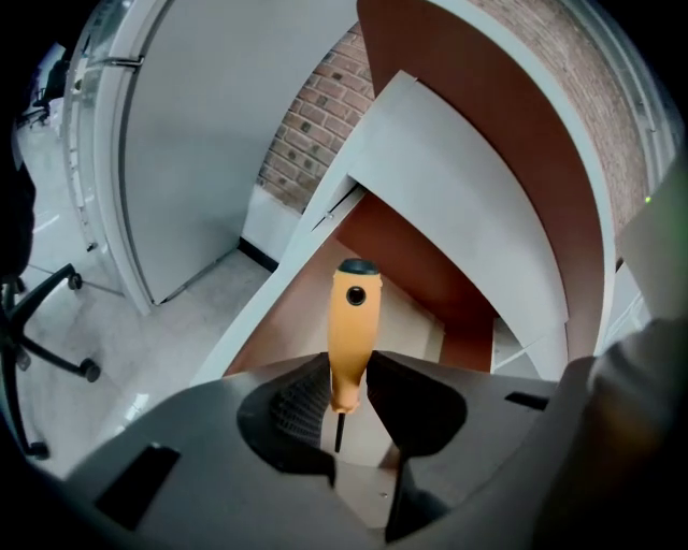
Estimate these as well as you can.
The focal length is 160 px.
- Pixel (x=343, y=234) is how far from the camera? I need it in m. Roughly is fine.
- Somewhere near 0.25 meters.
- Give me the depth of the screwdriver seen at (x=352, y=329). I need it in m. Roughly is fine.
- 0.09 meters or so.
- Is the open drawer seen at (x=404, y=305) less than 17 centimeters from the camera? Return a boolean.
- False
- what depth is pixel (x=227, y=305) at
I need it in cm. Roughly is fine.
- Somewhere near 57 centimeters.
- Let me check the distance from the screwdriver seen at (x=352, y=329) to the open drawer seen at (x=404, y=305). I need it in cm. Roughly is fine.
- Somewhere around 21 centimeters.
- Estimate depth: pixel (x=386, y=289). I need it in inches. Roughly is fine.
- Looks like 10 inches.
